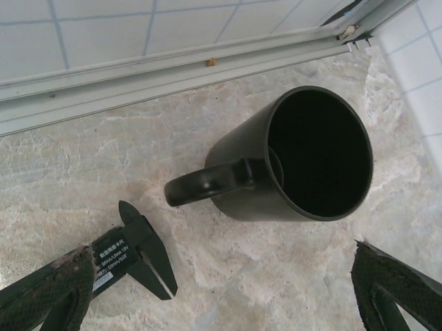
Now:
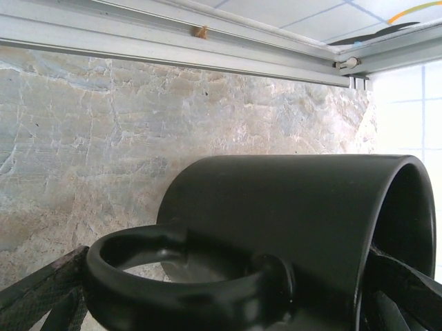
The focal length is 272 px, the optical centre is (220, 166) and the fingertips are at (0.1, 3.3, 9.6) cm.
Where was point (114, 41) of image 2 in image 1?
[157, 89]
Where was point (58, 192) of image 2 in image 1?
[150, 169]
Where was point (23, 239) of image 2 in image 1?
[141, 194]
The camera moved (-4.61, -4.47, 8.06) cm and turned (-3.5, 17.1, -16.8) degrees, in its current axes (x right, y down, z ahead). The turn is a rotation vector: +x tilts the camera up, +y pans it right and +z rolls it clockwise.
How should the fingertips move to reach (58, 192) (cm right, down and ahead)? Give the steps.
Match in image 1: (150, 169)
Lens distortion: small
Without the rotation = (150, 169) rotated by (3.5, -17.1, 16.8) degrees = (59, 116)
Disparity in y = 116 − 192 = -76 px
Pixels from centre = 116 − 166 = -50 px
Depth = (focal length × move down − pixels from centre × move ahead) ÷ disparity = (272 × (-4.47) − (-50) × 8.06) ÷ (-76) = (-1215.84 − (-403)) ÷ (-76) = -812.84 ÷ (-76) = 10.7 cm
Right of the camera = (x − centre x) × depth ÷ focal length = (58 − 220) × 10.7 ÷ 272 = -6.4 cm
Down from the camera = (y − centre y) × depth ÷ focal length = (192 − 166) × 10.7 ÷ 272 = 1.0 cm
Offset = (right, down, depth) − fingertips = (-6.4, 1.0, 10.7) − (0.1, 3.3, 9.6) = (-6.5, -2.3, 1.1) cm
Would closing now pinch that exact spot? no
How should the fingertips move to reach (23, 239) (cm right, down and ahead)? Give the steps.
Match in image 1: (141, 194)
Lens distortion: small
Without the rotation = (141, 194) rotated by (3.5, -17.1, 16.8) degrees = (40, 140)
Disparity in y = 140 − 239 = -99 px
Pixels from centre = 140 − 166 = -26 px
Depth = (focal length × move down − pixels from centre × move ahead) ÷ disparity = (272 × (-4.47) − (-26) × 8.06) ÷ (-99) = (-1215.84 − (-209.56)) ÷ (-99) = -1006.28 ÷ (-99) = 10.2 cm
Right of the camera = (x − centre x) × depth ÷ focal length = (23 − 220) × 10.2 ÷ 272 = -7.4 cm
Down from the camera = (y − centre y) × depth ÷ focal length = (239 − 166) × 10.2 ÷ 272 = 2.7 cm
Offset = (right, down, depth) − fingertips = (-7.4, 2.7, 10.2) − (0.1, 3.3, 9.6) = (-7.5, -0.6, 0.6) cm
Would closing now pinch that exact spot? no
